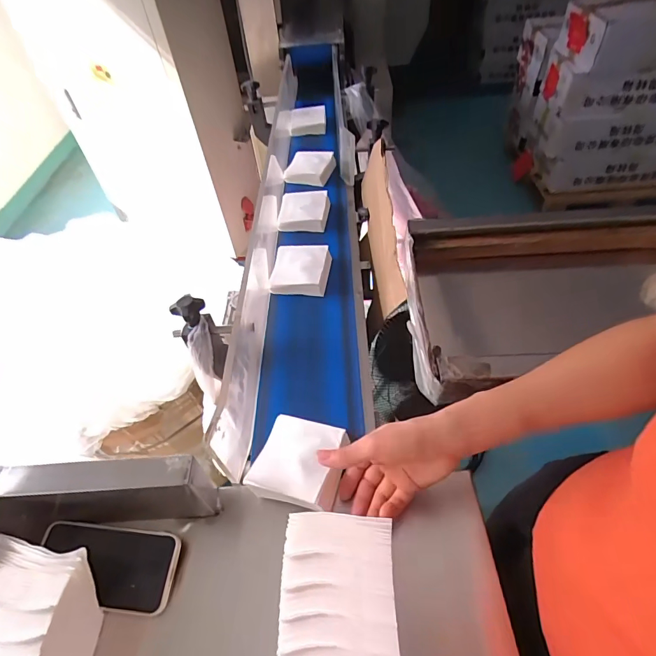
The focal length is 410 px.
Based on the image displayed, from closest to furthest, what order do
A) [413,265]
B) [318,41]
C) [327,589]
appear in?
[327,589], [413,265], [318,41]

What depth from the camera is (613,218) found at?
647mm

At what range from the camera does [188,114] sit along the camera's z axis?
150.3 cm

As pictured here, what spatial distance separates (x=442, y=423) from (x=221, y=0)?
1699 millimetres

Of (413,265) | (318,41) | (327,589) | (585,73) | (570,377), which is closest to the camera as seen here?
(327,589)

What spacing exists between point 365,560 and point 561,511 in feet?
0.606

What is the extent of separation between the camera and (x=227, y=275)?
7.112 feet

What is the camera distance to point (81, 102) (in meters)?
1.735

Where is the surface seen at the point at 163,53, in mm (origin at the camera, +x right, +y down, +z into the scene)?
(-541, -903, 1363)

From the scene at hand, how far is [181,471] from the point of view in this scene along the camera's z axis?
41.3 centimetres

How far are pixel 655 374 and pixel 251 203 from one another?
193.0 centimetres

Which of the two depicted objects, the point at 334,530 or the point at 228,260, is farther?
the point at 228,260

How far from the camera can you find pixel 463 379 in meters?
0.472

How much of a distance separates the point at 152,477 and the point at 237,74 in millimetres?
1791

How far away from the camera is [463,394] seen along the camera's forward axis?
0.488 metres

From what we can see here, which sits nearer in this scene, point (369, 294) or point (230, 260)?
point (369, 294)

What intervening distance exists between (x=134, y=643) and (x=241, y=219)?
1849mm

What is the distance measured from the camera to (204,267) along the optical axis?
203.1cm

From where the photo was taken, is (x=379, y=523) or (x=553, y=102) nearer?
(x=379, y=523)

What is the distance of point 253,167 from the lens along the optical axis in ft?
6.261

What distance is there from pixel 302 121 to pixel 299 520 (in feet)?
3.513

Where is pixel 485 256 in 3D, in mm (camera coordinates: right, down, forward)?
(256, -116, 674)

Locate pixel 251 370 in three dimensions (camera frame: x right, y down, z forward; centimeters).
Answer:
(-10.2, 5.7, 55.8)
